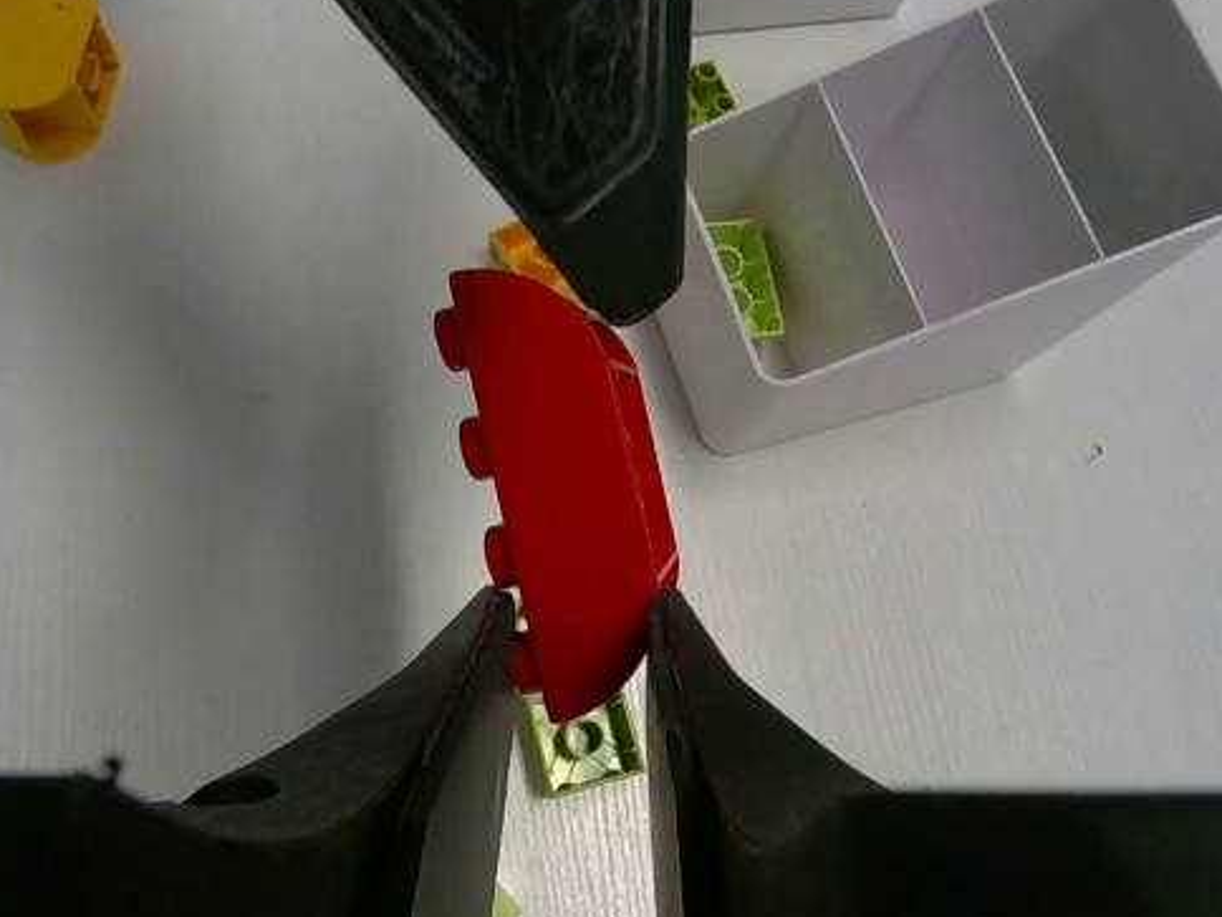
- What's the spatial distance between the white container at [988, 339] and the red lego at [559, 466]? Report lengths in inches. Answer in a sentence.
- In the real scene, the white container and the red lego are separated by 9.7 inches, point to point.
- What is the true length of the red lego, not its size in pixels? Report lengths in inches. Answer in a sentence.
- Tip to tip, the red lego measures about 2.3 inches.
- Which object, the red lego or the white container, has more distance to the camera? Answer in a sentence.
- Comparing the white container and the red lego, the more distant object is the white container.
